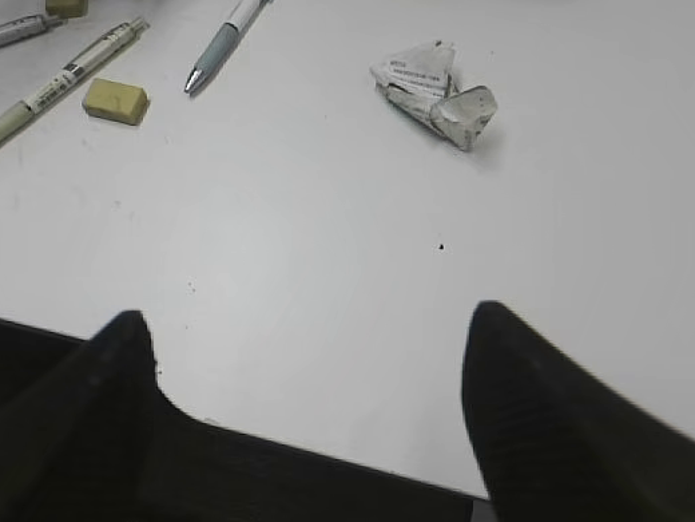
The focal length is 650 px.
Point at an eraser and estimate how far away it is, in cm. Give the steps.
Pixel: (116, 102)
Endpoints: (87, 95), (146, 109)
Apparent span = sqrt((146 - 87)**2 + (109 - 95)**2) = 61 px
Real span ~ 3.5 cm
Depth = focal length * real span / apparent span = 650 * 3.5 / 61 = 37.3 cm
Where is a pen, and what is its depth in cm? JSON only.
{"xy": [116, 39], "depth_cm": 41.8}
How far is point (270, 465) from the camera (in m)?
0.969
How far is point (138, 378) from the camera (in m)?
0.111
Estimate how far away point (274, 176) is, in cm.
37.6
